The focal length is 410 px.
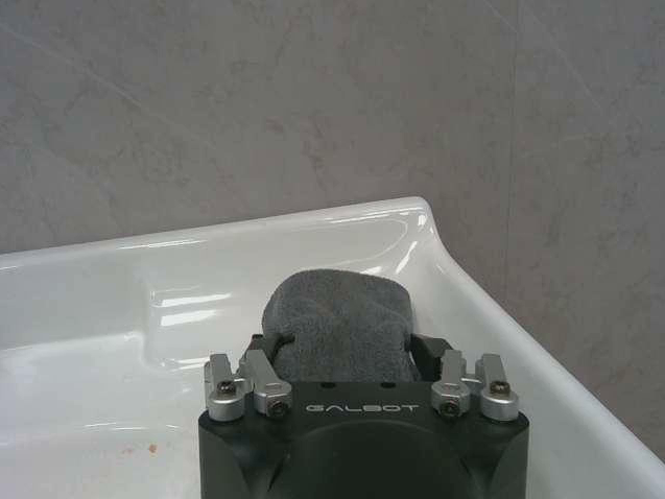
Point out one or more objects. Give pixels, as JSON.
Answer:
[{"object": "dark towel", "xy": [334, 312]}]

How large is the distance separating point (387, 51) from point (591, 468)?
26.6 centimetres

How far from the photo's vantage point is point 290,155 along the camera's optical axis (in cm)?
30.4

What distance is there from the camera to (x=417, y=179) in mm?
325

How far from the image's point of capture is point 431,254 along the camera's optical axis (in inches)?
11.05

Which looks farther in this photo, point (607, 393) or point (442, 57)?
point (607, 393)

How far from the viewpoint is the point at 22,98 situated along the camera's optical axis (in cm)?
26.7

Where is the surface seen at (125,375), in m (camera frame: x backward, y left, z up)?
(-0.268, 0.138, -0.084)

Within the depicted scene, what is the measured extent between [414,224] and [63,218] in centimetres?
26.0

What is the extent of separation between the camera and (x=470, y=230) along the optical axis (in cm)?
34.9

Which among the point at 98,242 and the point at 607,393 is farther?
the point at 607,393

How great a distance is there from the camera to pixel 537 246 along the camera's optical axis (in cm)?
36.5

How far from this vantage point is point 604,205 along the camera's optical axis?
1.176 ft

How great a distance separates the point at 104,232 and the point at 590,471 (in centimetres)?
32.1

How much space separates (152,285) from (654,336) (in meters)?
0.485

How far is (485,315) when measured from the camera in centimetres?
20.9

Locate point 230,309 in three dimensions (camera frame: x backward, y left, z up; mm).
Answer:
(-287, 72, -42)

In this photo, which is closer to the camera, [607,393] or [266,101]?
[266,101]
